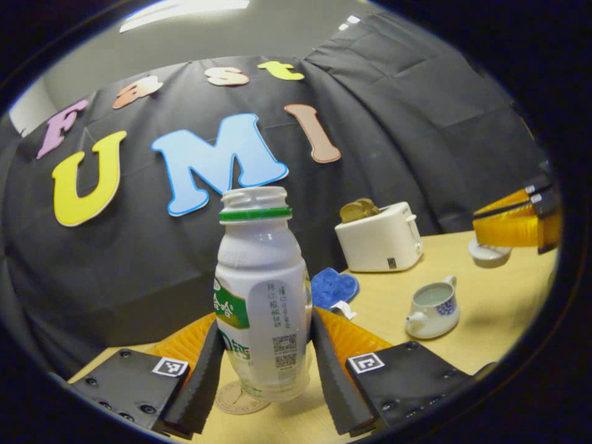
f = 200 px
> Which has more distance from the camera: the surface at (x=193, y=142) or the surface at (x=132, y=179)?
the surface at (x=193, y=142)
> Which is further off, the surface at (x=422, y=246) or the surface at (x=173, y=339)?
the surface at (x=422, y=246)
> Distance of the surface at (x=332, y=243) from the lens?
25.5 inches
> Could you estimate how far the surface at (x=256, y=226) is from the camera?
3.5 inches
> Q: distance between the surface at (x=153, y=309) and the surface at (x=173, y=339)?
19.5 inches
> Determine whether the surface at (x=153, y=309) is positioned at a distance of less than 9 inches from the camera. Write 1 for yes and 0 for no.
0
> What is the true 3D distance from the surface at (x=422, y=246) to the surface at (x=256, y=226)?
19.5 inches
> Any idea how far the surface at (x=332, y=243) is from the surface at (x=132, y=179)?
26.6 inches
